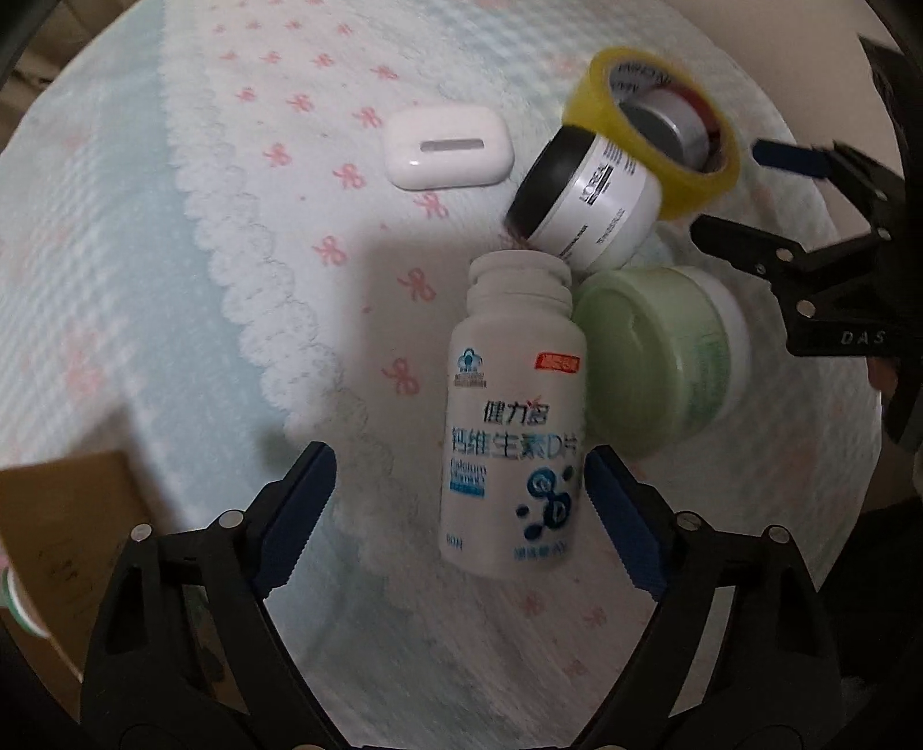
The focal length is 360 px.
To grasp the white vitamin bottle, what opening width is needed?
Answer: About 1.6 inches
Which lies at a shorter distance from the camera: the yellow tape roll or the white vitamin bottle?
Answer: The white vitamin bottle
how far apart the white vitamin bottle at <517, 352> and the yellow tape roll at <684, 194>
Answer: About 4.3 inches
